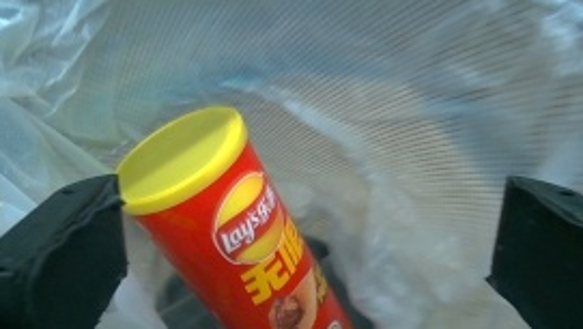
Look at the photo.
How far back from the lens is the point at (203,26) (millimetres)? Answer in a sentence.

From the viewpoint of this photo, the point at (203,26) is 212 millimetres away.

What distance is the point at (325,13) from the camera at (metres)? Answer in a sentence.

In this image, the depth of the point at (325,13) is roughly 0.221 metres.

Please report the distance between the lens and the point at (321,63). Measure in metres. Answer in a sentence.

The camera is separated from the point at (321,63) by 0.242 metres.

